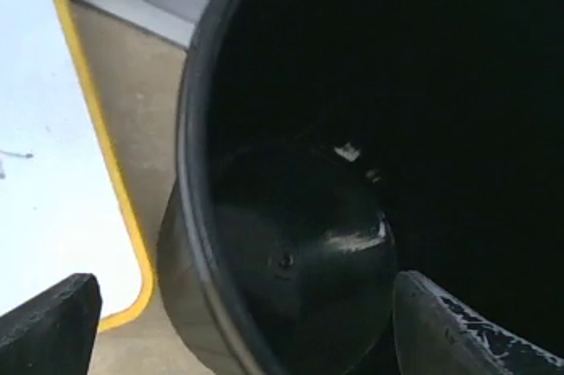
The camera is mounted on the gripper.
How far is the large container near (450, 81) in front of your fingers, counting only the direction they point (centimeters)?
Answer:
19.7 cm
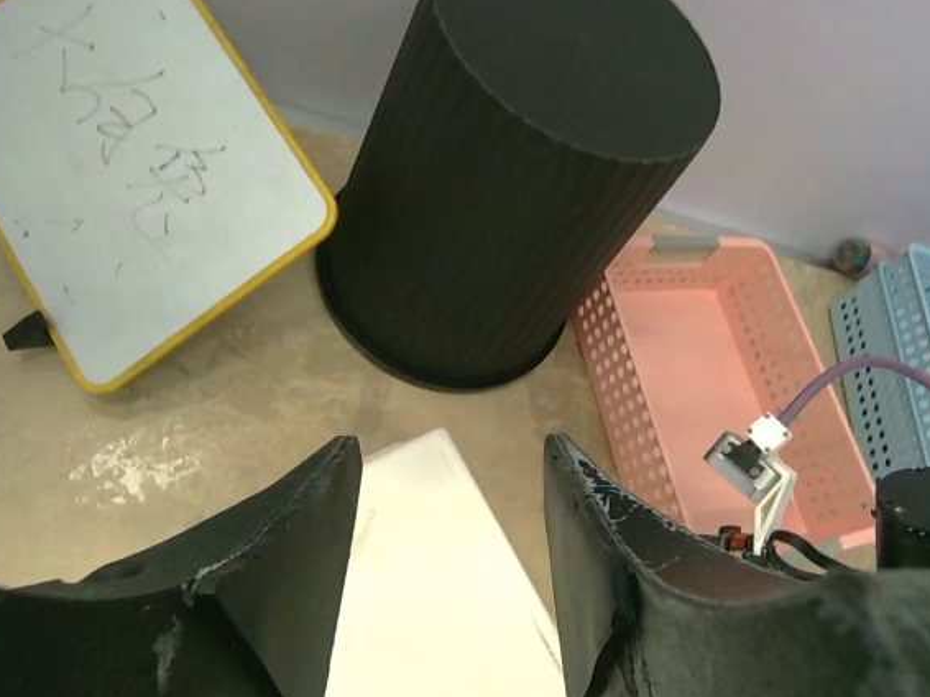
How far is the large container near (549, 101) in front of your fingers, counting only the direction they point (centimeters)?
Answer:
22.8 cm
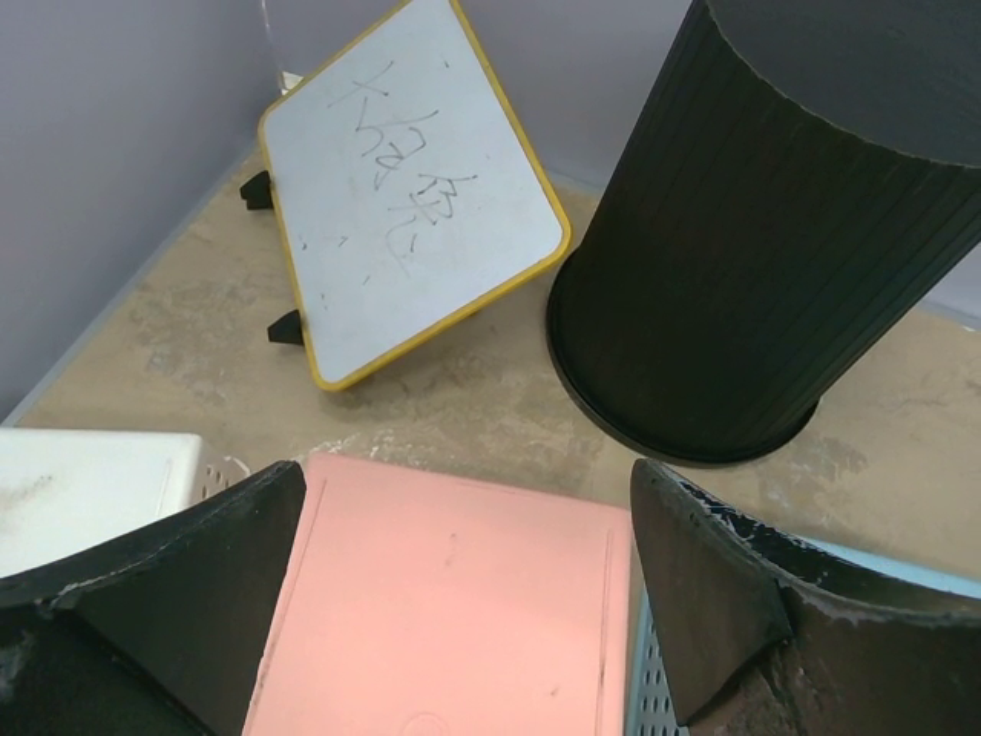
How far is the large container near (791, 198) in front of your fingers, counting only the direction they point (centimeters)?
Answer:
15.3 cm
